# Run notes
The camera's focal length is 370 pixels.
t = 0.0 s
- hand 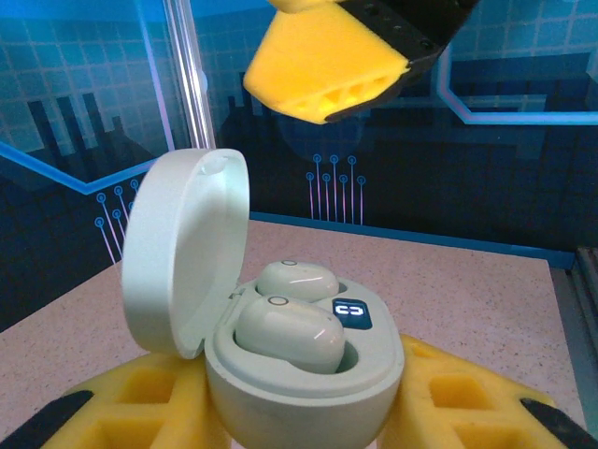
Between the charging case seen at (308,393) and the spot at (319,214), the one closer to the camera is the charging case seen at (308,393).
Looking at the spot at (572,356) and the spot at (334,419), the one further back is the spot at (572,356).
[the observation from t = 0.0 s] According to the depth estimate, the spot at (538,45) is 50.3 centimetres from the camera.
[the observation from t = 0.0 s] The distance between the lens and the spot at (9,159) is 50.7 centimetres.
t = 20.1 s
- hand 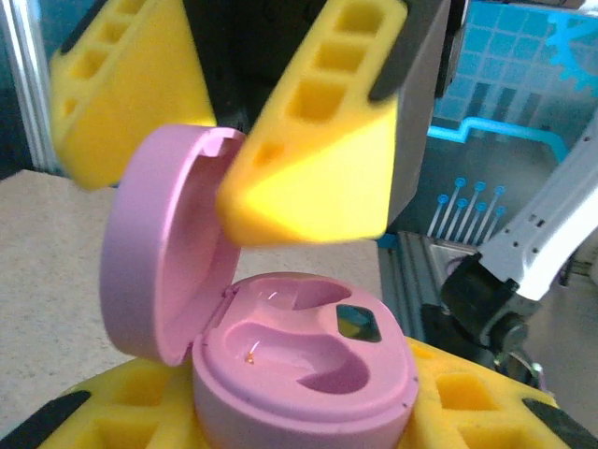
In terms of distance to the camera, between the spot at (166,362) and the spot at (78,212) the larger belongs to the spot at (78,212).
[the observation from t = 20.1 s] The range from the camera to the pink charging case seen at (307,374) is 6.7 centimetres.
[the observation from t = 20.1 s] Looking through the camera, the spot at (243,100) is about 14.3 centimetres away.
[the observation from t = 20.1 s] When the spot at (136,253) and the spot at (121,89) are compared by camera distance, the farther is the spot at (121,89).
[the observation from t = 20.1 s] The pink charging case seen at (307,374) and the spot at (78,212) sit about 66.7 centimetres from each other.
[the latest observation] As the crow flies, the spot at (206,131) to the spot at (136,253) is 2.4 centimetres.
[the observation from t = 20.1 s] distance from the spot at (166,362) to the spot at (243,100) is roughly 11.0 centimetres
